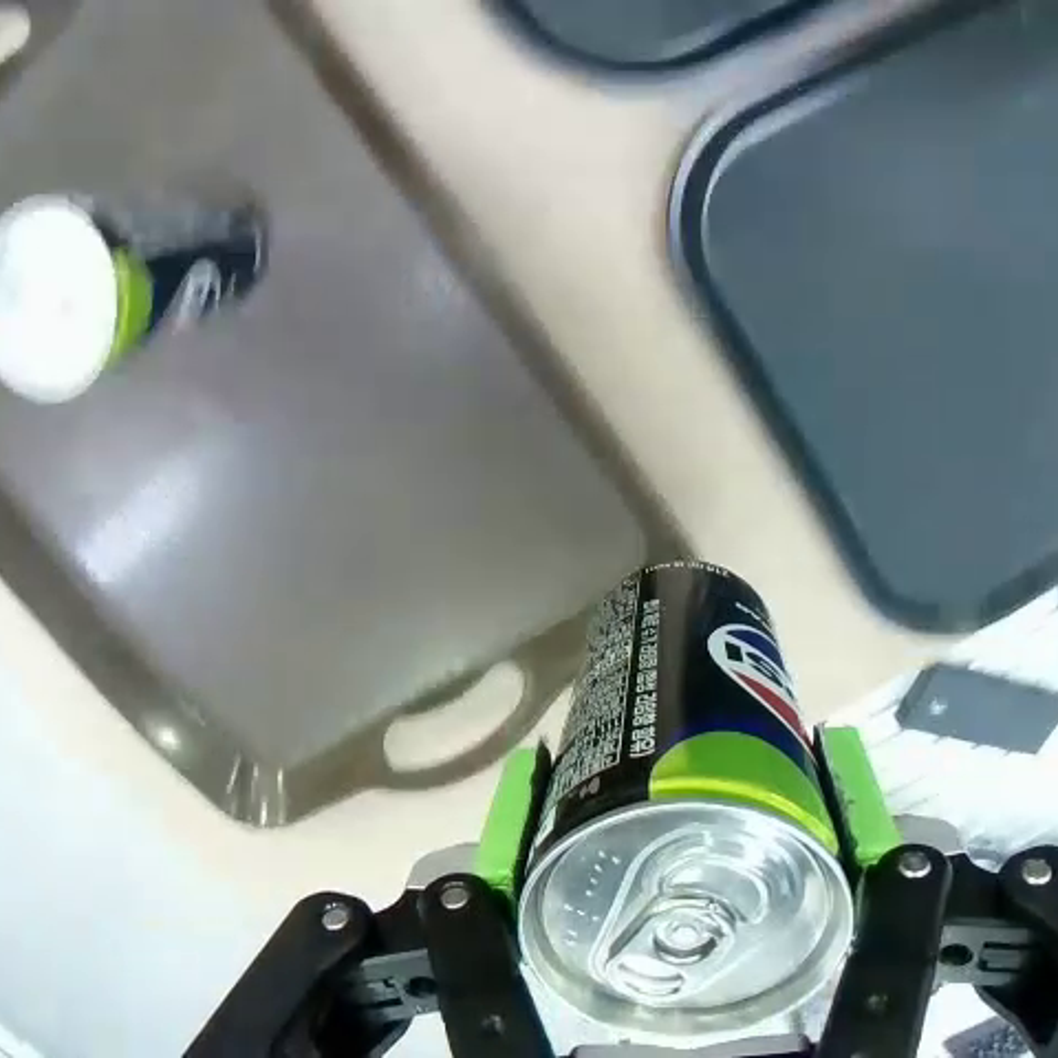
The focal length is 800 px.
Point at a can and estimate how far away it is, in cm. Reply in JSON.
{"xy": [688, 898], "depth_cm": 10.7}
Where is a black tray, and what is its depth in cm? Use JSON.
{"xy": [1006, 263], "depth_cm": 29.3}
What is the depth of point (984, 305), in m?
0.301
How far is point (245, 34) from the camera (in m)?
0.234
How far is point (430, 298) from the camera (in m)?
0.288
